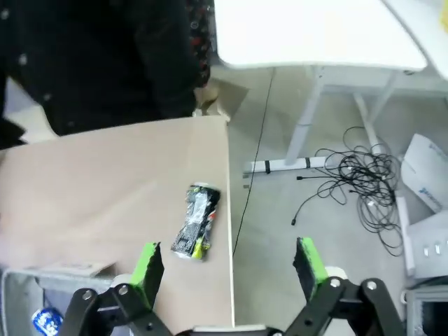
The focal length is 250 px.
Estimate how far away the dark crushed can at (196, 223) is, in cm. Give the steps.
Real size ≈ 10.6 cm
Edges: (187, 257), (208, 185)
Size in pixels = √((208 - 187)² + (257 - 185)²) = 75 px
Depth = focal length · real size / size in pixels = 250 · 10.6 / 75 = 35.3 cm
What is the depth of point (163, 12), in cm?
34.4
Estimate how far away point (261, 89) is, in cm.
158.6
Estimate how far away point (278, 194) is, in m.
1.288
